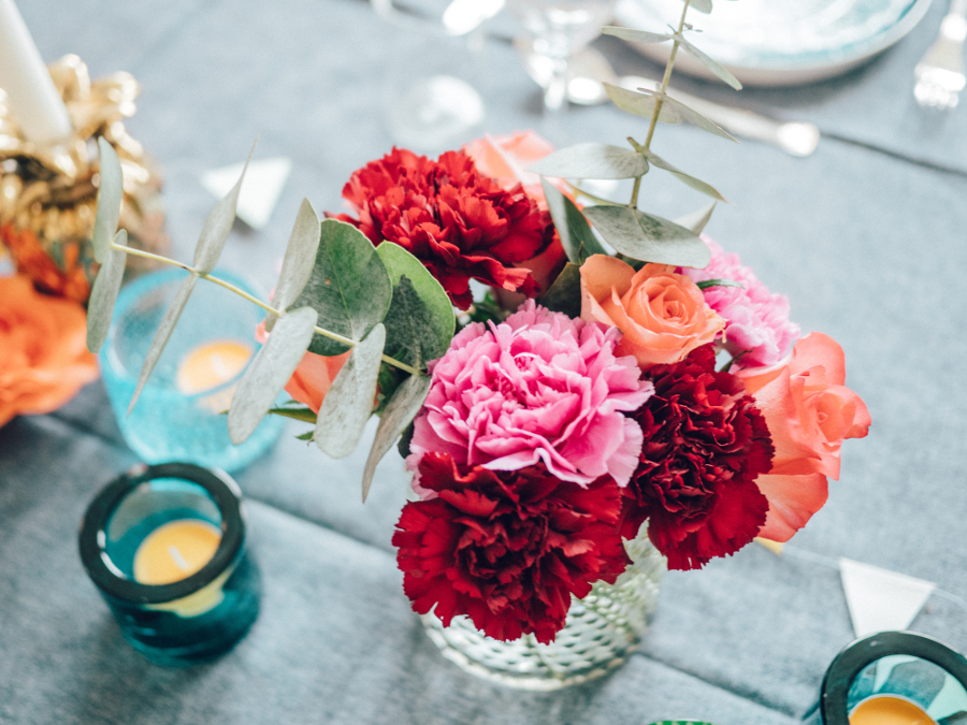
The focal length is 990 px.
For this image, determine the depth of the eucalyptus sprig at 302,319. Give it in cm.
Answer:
27.1cm
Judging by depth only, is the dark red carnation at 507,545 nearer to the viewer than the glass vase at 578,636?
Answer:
yes
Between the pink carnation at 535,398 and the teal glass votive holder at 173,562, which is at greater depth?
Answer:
the teal glass votive holder
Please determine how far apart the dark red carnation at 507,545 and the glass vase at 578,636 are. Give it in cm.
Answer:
11.0cm
